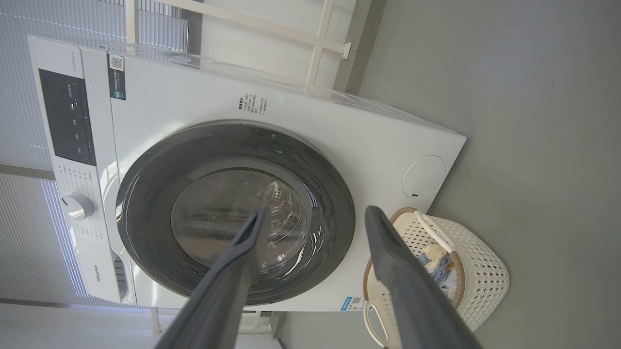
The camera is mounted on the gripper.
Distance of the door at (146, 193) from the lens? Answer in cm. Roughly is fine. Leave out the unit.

41

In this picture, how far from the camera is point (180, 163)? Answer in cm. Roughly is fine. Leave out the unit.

39

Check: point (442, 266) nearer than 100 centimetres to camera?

yep

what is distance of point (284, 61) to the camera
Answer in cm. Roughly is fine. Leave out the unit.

117

